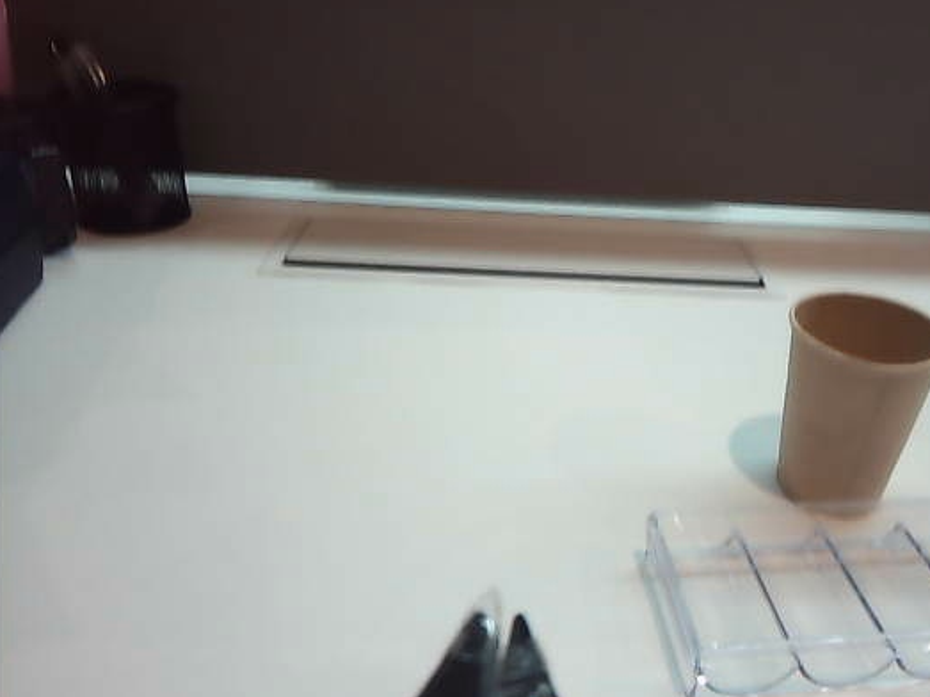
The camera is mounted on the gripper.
Question: Can you tell how far the tan paper cup is from the camera?
Answer: About 35.1 centimeters.

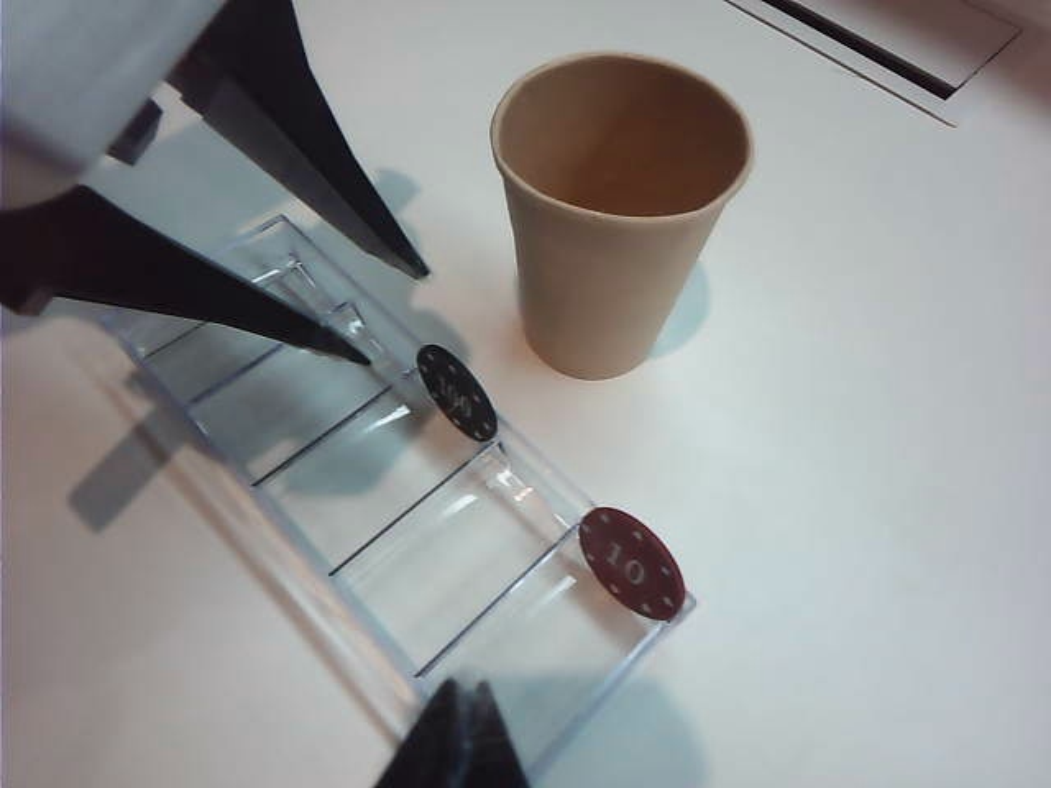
Question: Can you tell how far the red chip is from the camera?
Answer: About 22.0 centimeters.

